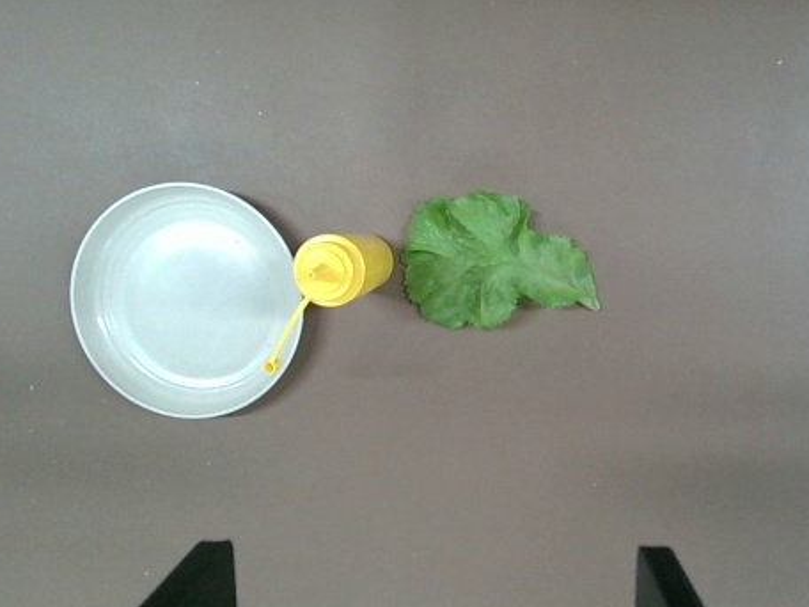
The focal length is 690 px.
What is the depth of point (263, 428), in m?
0.607
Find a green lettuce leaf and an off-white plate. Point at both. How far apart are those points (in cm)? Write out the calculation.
Green lettuce leaf: pixel (476, 256), depth: about 56.0 cm
Off-white plate: pixel (185, 295), depth: about 58.7 cm
Difference across the image: about 25.2 cm
Depth difference = 58.7 - 56.0 = 2.7 cm
Straight-line distance = sqrt(difference across the image^2 + depth difference^2) = sqrt(25.2^2 + 2.7^2) = 25.3 cm
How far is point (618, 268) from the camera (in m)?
0.575
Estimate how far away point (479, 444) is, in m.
0.598
